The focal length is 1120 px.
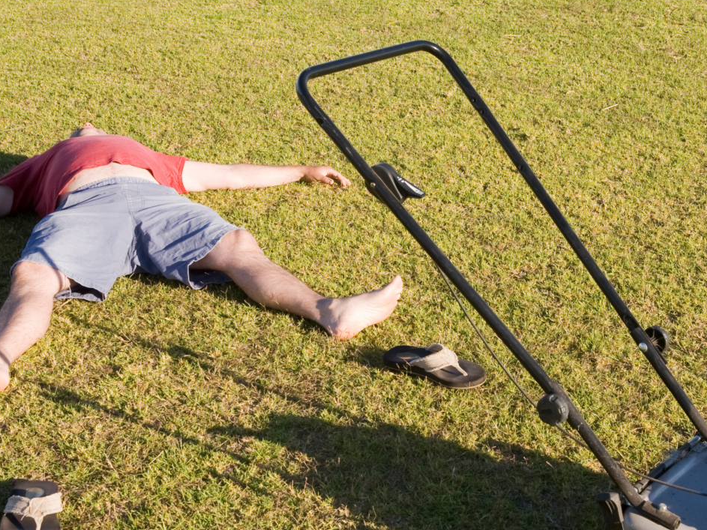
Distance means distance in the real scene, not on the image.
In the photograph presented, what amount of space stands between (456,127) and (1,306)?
9.42 feet

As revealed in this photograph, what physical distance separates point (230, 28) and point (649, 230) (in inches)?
180

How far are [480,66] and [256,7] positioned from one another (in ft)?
8.21

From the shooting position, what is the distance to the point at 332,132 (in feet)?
9.97

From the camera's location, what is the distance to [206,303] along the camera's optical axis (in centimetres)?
467

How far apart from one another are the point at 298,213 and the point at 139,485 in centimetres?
215

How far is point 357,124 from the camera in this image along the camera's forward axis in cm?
661

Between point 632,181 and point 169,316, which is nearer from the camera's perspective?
point 169,316

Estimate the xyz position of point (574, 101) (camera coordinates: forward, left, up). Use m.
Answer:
(6.89, -1.37, 1.02)

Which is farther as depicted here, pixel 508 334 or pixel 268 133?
pixel 268 133

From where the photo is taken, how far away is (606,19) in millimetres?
8707

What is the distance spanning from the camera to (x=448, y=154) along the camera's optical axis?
609cm

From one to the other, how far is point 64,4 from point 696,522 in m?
7.91

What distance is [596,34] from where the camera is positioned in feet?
27.3

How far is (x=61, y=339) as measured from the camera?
4.46 metres

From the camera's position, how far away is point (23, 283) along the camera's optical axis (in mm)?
4448

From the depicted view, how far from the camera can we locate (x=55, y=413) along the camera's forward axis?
3987 millimetres

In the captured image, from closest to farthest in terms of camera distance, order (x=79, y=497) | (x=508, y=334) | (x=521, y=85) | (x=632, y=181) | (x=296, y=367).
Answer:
(x=508, y=334) → (x=79, y=497) → (x=296, y=367) → (x=632, y=181) → (x=521, y=85)

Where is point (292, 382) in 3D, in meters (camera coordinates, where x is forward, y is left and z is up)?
(4.12, 0.22, -0.43)

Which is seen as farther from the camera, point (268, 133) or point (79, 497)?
point (268, 133)

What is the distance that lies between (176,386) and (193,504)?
0.72m

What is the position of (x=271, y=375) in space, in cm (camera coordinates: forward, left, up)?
(416, 30, -41)

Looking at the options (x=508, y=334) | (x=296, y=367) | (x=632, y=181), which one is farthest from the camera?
(x=632, y=181)
